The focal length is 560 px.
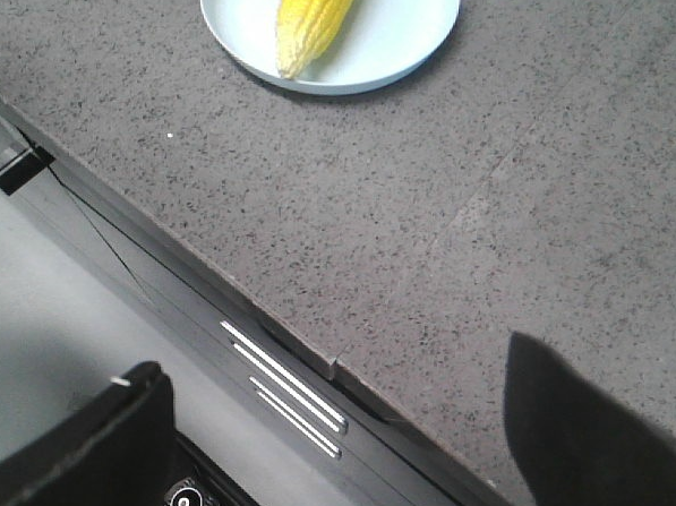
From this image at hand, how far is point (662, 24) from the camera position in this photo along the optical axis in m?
0.417

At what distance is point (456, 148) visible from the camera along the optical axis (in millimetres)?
362

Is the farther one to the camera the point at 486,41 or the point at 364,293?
the point at 486,41

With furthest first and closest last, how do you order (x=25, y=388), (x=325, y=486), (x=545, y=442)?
(x=25, y=388) > (x=325, y=486) > (x=545, y=442)

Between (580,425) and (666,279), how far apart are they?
0.926 ft

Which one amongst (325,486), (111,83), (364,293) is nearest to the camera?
(364,293)

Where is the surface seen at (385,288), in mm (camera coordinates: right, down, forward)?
(27, 20, 318)

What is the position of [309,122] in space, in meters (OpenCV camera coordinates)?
(-0.019, -0.086, 0.368)

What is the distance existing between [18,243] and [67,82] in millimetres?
1031

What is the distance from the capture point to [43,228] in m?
1.269

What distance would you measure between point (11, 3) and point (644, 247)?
46.3 cm

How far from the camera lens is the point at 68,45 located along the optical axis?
0.391 metres

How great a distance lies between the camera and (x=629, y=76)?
1.291 ft

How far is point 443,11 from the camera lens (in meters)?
0.395

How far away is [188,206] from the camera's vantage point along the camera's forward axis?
33.8cm

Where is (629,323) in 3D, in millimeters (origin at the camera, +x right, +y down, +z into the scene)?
(161, 39, 313)

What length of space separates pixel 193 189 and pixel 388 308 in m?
0.141

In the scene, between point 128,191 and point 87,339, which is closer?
point 128,191

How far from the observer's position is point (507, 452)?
0.283 meters

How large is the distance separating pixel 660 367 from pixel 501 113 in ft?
0.596

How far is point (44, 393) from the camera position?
1.113 metres

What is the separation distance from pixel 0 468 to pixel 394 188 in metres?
0.291

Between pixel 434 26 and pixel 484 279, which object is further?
pixel 434 26
